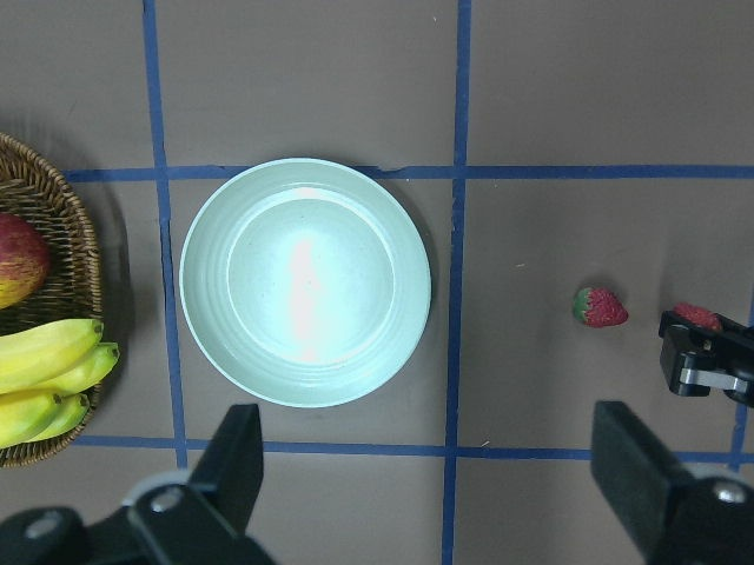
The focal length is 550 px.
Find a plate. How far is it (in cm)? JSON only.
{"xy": [304, 283], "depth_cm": 44.3}
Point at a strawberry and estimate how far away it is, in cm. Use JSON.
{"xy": [597, 308], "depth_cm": 41.4}
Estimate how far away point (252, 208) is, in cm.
42.9
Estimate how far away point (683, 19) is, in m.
0.397
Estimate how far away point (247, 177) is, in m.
0.414
